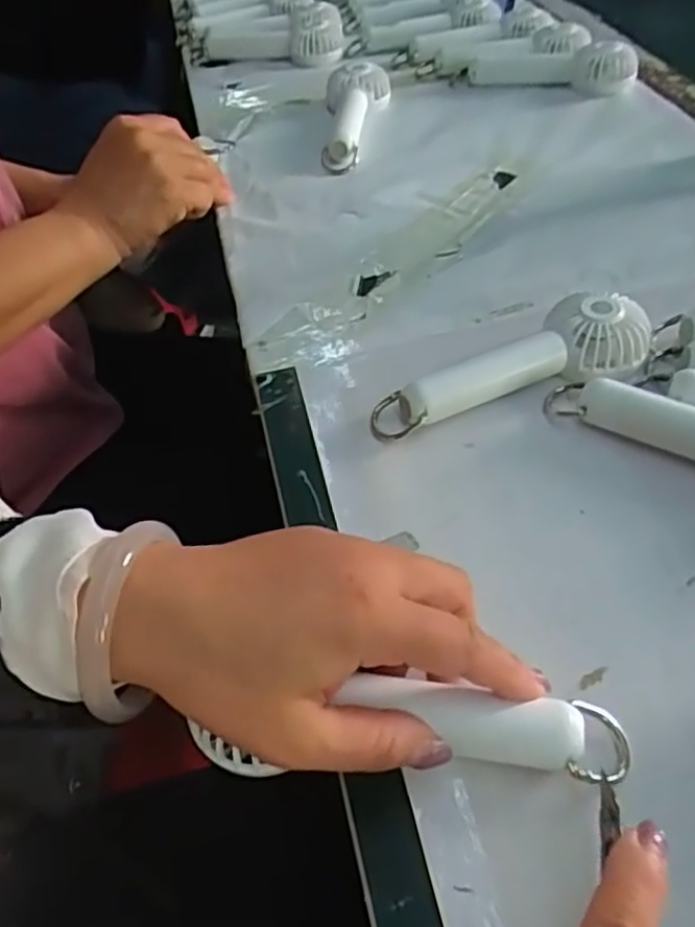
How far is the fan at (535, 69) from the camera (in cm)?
68.8
